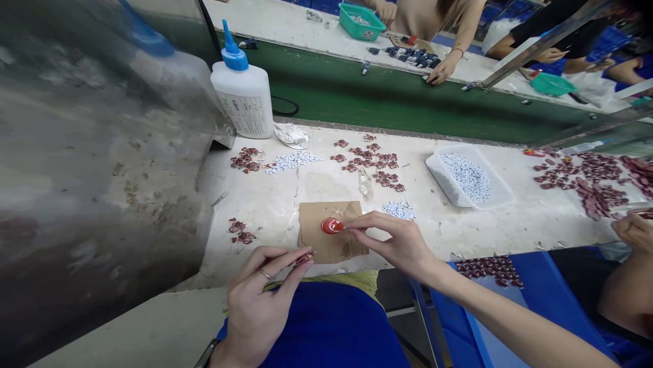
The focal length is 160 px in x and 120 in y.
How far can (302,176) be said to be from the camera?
334 mm

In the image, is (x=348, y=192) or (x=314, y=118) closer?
(x=348, y=192)

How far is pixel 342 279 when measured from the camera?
40.7 centimetres

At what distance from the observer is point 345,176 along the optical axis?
1.172 ft

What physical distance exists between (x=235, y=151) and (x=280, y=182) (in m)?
0.124

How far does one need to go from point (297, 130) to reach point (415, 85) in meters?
0.593

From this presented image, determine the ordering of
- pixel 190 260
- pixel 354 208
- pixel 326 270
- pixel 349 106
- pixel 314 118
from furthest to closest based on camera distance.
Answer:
pixel 349 106 > pixel 314 118 > pixel 354 208 > pixel 326 270 > pixel 190 260

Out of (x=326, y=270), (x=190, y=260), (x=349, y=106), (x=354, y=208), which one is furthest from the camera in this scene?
(x=349, y=106)

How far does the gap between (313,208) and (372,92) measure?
54.3cm

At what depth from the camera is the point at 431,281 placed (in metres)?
0.192

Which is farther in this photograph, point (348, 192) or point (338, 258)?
point (348, 192)

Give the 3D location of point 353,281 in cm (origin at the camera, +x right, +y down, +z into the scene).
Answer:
(7.9, 32.8, 40.9)

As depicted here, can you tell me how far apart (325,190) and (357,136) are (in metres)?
0.212

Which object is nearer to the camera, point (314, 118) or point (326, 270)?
point (326, 270)

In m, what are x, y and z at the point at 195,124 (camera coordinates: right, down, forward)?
(-0.154, -0.096, 0.190)

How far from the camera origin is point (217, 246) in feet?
0.835

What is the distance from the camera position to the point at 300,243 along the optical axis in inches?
11.00

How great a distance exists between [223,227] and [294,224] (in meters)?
0.118

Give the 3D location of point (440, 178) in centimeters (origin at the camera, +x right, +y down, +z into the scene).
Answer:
(29.6, -2.2, 39.8)

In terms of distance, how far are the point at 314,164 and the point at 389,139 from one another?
241 mm

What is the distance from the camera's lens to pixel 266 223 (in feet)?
0.930

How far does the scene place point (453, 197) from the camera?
15.14 inches

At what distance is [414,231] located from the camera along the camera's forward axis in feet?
0.658
